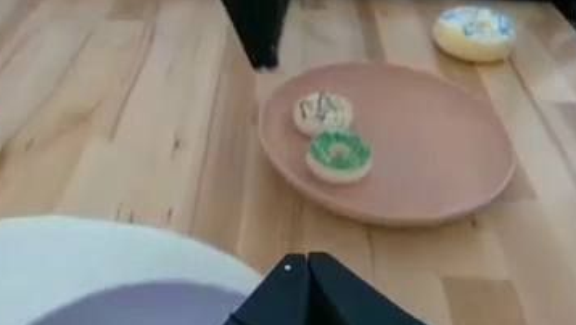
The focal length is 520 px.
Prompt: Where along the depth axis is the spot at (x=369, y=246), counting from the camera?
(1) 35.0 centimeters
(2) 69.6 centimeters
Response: 1

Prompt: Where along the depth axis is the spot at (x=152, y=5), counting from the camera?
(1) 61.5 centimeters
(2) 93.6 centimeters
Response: 1

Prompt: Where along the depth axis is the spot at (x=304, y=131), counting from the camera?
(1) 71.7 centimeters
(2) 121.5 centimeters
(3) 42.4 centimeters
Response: 3

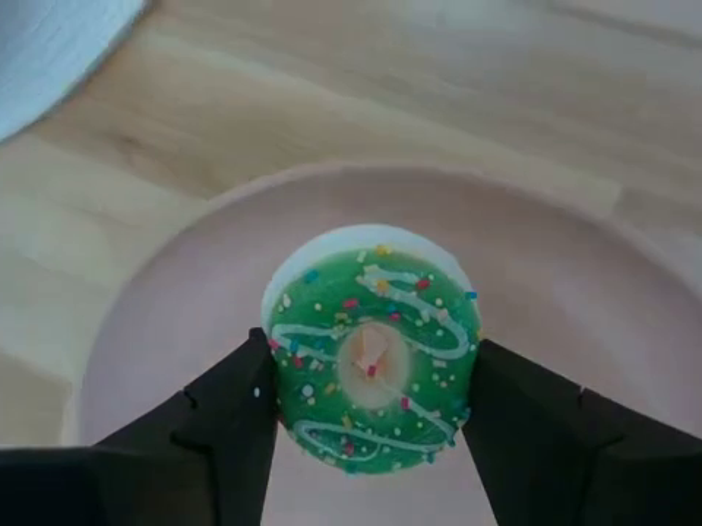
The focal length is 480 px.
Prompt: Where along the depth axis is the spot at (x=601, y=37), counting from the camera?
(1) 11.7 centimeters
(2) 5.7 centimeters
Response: 1

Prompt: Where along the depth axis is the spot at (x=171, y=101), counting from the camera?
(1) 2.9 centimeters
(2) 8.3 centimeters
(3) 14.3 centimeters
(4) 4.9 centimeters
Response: 3

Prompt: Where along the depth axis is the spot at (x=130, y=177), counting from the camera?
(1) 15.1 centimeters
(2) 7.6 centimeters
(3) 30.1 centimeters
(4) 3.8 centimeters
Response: 1

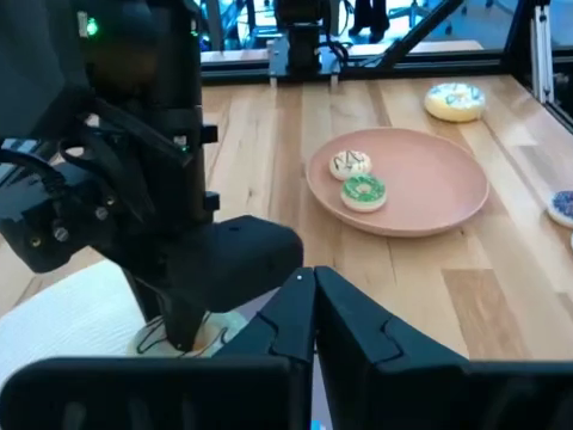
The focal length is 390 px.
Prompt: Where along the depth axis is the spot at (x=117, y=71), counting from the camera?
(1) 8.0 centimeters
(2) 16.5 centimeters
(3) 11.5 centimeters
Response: 2

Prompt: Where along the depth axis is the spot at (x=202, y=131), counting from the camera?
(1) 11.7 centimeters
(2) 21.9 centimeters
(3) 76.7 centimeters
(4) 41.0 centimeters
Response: 2

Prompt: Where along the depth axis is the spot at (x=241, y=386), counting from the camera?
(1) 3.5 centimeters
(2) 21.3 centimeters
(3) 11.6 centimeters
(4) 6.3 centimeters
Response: 1

